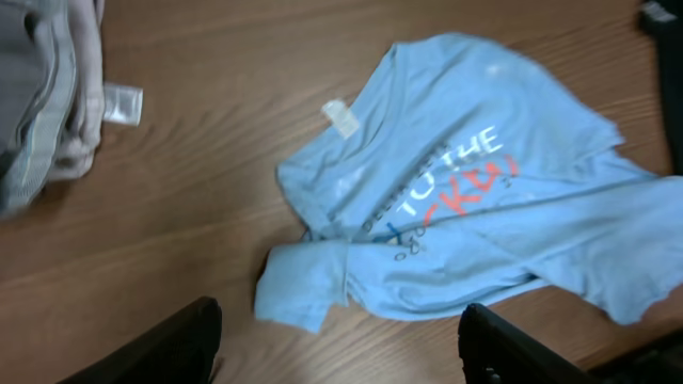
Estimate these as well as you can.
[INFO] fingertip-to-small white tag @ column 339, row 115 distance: 35.4 cm
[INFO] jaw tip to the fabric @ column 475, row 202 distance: 41.2 cm
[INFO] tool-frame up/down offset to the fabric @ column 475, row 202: 14.4 cm down
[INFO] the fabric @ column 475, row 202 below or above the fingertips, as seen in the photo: above
